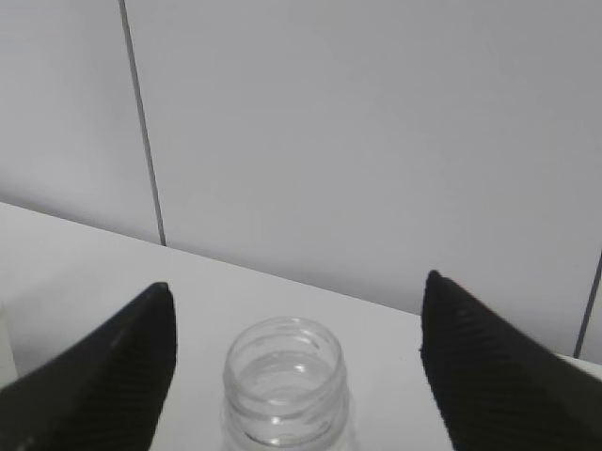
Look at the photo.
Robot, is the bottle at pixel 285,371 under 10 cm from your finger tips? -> No.
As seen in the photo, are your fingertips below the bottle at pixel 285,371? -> No.
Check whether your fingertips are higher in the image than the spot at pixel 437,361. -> Yes.
